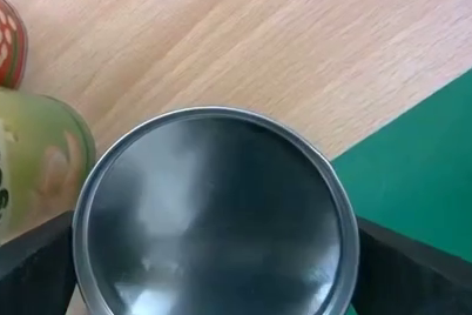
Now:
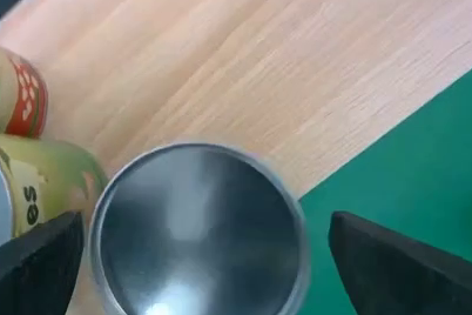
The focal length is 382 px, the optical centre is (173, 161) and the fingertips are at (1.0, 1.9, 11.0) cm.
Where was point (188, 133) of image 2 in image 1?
[189, 92]
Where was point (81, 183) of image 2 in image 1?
[62, 145]
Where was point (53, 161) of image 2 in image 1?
[25, 116]
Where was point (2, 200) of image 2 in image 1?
out of view
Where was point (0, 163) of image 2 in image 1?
out of view
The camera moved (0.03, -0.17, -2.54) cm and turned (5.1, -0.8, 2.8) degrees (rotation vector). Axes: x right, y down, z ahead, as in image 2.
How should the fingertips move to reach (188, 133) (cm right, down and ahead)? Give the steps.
Match in image 1: (189, 92)
Lens distortion: small
With the camera's turn undone = (189, 92) rotated by (-5.1, 0.8, -2.8) degrees = (192, 126)
Parallax in y = 126 − 133 = -7 px, too small to triangulate
Depth ≈ 21.5 cm
Right of the camera = (x − centre x) × depth ÷ focal length = (188 − 173) × 21.5 ÷ 382 = 0.8 cm
Down from the camera = (y − centre y) × depth ÷ focal length = (133 − 161) × 21.5 ÷ 382 = -1.6 cm
From the fingertips = (right, down, depth) − fingertips = (0.8, -1.6, 21.5) − (1.0, 1.9, 11.0) = (-0.2, -3.5, 10.5) cm
Would the fingertips close on that exact spot? no
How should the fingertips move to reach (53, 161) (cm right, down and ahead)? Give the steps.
Match in image 1: (25, 116)
Lens distortion: small
With the camera's turn undone = (25, 116) rotated by (-5.1, 0.8, -2.8) degrees = (31, 157)
Parallax in x = 31 − 53 = -22 px
Pixels from centre = 31 − 173 = -142 px
Depth = (focal length × move right − pixels from centre × move ahead) ÷ parallax = (382 × 0.03 − (-142) × (-2.54)) ÷ (-22) = (11.46 − 360.68) ÷ (-22) = -349.22 ÷ (-22) = 15.9 cm
Right of the camera = (x − centre x) × depth ÷ focal length = (53 − 173) × 15.9 ÷ 382 = -5.0 cm
Down from the camera = (y − centre y) × depth ÷ focal length = (161 − 161) × 15.9 ÷ 382 = 0.0 cm
From the fingertips = (right, down, depth) − fingertips = (-5.0, 0.0, 15.9) − (1.0, 1.9, 11.0) = (-6.0, -1.9, 4.9) cm
Would the fingertips close on that exact spot? no
